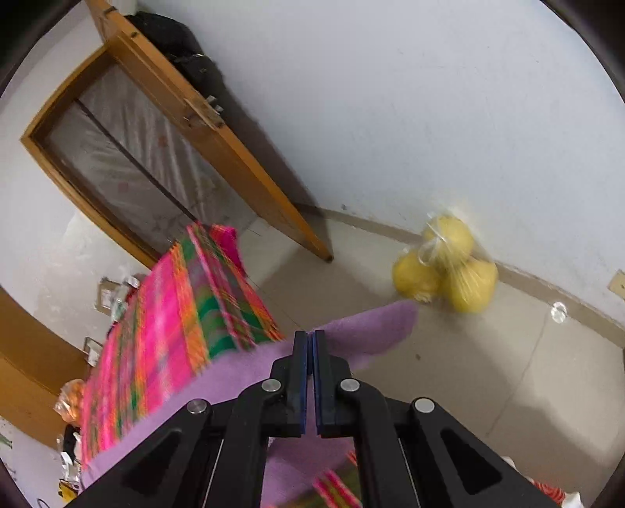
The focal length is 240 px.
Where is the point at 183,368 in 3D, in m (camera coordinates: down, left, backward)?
(0.106, 0.140, -0.225)

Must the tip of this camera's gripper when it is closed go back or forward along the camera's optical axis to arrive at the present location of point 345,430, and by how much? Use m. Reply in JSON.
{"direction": "back", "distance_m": 0.066}

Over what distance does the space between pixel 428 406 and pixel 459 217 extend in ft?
2.460

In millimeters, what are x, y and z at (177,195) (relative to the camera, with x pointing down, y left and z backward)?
(-599, 1015, -1581)

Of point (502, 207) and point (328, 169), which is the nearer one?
point (502, 207)

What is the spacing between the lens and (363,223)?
1.159 meters

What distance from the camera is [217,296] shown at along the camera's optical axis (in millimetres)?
280

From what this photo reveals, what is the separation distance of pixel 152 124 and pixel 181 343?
1.844 m

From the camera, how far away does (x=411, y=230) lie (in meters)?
0.911

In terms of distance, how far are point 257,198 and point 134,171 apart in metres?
1.063

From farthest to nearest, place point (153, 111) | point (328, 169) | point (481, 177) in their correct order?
point (153, 111) > point (328, 169) > point (481, 177)

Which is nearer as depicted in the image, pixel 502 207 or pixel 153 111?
pixel 502 207

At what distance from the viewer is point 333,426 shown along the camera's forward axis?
6.2cm

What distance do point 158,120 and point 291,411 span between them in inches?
79.46

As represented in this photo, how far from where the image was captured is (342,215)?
4.140ft

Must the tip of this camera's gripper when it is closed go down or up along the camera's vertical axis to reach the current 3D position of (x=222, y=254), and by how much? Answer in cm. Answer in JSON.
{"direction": "up", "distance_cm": 7.3}

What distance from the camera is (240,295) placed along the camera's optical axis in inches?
13.61

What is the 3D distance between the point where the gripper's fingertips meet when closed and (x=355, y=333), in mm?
26

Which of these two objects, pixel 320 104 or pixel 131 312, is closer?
pixel 131 312

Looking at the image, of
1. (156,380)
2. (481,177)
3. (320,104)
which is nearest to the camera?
(156,380)

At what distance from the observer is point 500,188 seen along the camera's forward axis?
1.404ft

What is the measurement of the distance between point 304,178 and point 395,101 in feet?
2.686

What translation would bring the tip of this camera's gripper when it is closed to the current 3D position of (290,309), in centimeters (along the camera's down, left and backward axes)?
(14.2, 9.5, -104.4)

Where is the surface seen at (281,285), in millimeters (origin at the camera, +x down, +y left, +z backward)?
(68, 151, -1311)

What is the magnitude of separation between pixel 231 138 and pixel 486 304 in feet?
3.434

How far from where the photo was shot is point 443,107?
1.229 ft

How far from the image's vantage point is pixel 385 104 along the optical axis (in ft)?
1.588
